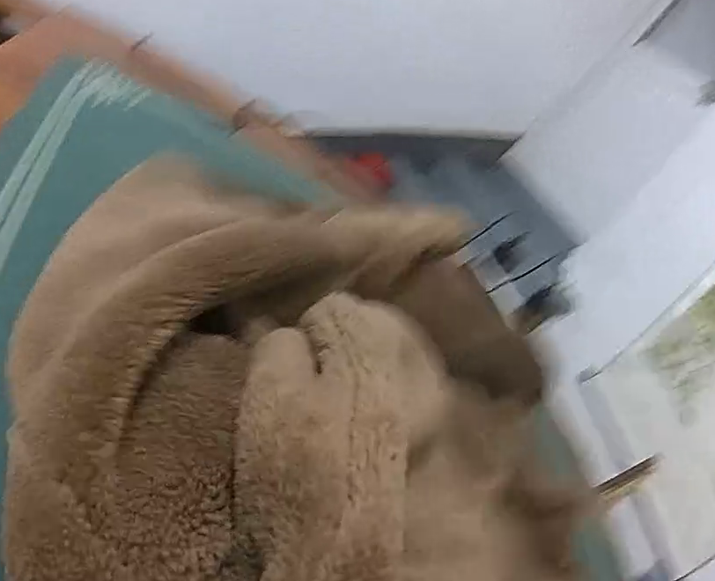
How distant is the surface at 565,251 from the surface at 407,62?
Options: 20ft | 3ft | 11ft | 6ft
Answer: 3ft
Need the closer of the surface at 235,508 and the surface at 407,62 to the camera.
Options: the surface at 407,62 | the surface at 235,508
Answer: the surface at 235,508
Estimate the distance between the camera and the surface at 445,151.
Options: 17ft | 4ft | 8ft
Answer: 8ft
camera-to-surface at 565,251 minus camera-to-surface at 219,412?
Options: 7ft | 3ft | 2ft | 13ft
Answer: 7ft
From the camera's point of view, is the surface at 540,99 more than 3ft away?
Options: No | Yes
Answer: Yes
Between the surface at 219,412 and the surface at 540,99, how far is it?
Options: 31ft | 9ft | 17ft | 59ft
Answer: 9ft
